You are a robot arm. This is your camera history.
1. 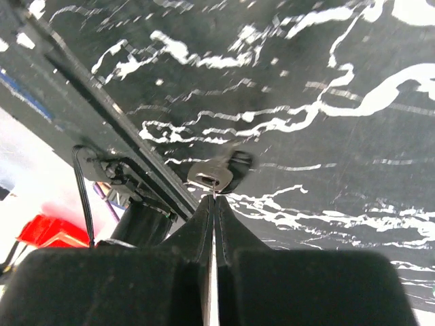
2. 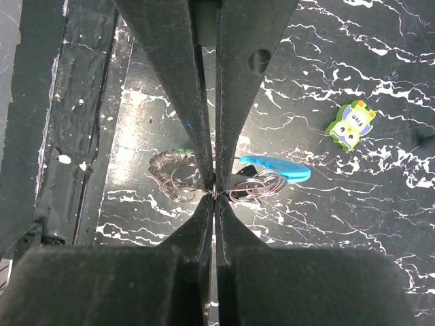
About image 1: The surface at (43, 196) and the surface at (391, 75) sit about 24.2 inches from each other.
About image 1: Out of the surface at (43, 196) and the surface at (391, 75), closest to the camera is the surface at (391, 75).
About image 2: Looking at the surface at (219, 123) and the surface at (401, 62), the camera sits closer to the surface at (219, 123).
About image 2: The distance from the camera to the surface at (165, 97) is 15.5 inches.
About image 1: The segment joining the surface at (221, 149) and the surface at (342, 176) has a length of 3.5 inches.
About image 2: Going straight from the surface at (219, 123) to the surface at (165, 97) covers 12.0 inches.
